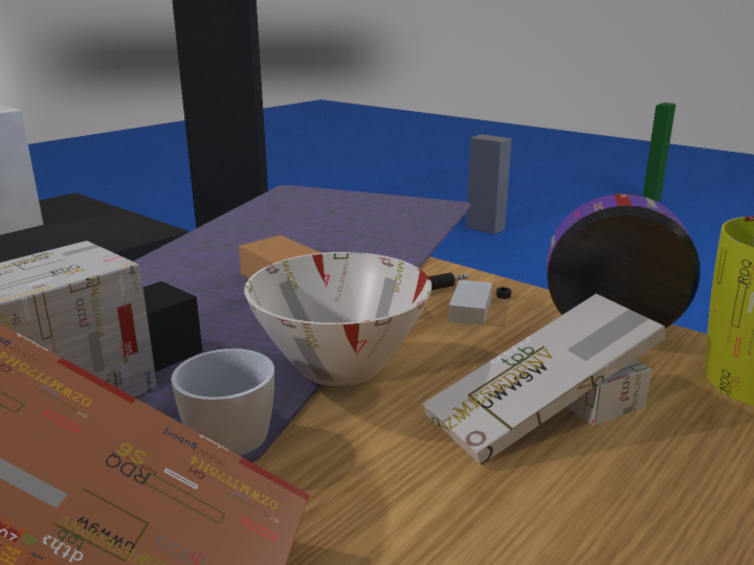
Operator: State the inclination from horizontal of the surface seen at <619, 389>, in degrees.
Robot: ~90°
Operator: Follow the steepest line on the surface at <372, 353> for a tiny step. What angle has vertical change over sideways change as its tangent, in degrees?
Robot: ~61°
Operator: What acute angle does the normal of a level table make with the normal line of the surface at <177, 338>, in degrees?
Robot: ~90°
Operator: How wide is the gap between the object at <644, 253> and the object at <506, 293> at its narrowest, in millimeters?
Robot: ~40 millimetres
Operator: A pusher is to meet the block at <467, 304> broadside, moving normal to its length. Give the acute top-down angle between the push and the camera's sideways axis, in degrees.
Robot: ~15°
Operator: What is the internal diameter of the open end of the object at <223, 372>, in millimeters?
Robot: ~42 millimetres
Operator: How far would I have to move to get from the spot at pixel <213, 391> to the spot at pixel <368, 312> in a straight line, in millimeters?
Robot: ~110 millimetres
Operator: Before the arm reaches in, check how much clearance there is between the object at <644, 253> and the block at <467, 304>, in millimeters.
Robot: ~41 millimetres
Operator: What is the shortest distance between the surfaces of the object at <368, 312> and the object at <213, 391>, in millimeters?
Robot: ~15 millimetres
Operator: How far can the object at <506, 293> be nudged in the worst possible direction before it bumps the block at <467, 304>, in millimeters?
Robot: ~4 millimetres
